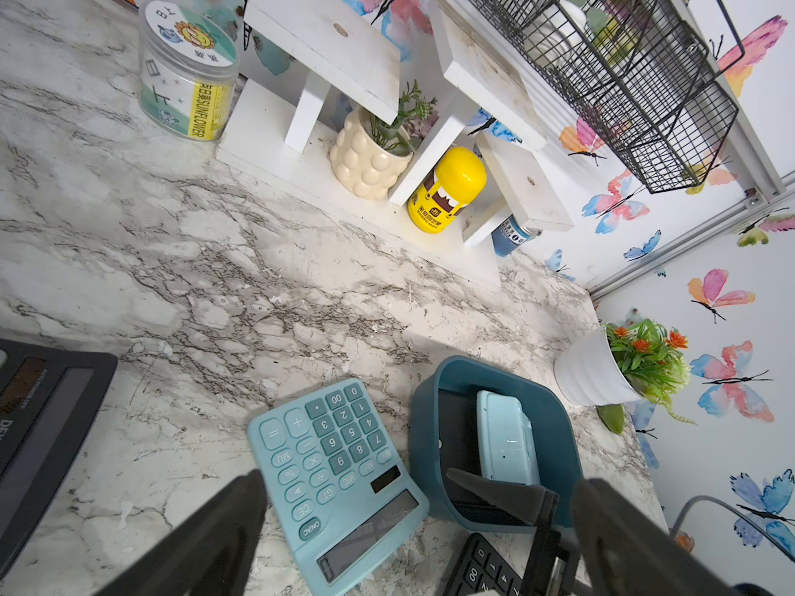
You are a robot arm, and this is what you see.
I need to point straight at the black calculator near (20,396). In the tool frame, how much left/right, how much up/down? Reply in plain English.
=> In the gripper frame, pointing the fingers straight at the black calculator near (20,396) calls for a shift of 241 millimeters to the left and 50 millimeters down.
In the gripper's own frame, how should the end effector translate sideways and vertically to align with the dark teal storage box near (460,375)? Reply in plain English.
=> Move the gripper 54 millimeters to the right and 174 millimeters down.
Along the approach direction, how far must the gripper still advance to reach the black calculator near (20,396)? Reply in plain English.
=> About 96 millimeters.
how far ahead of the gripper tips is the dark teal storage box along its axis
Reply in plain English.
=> Something like 270 millimeters.
